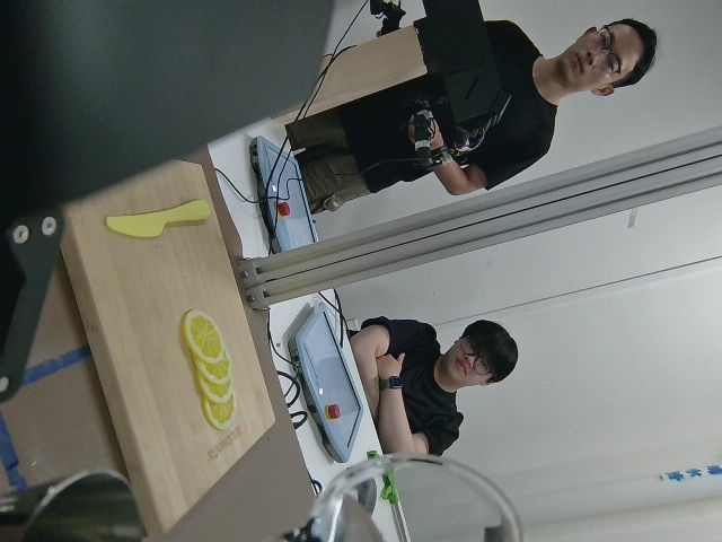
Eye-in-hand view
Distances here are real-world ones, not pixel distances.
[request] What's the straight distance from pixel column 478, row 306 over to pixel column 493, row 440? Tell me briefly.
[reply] roughly 2.3 ft
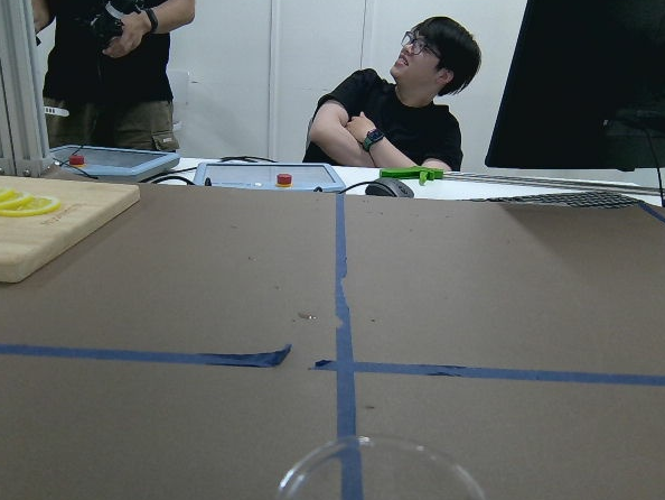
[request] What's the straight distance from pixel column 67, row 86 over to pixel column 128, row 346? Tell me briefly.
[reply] roughly 4.9 ft
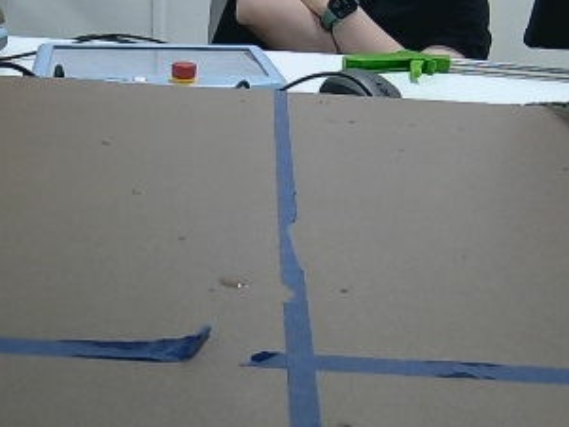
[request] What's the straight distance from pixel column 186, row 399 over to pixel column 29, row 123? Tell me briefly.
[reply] roughly 1.1 ft
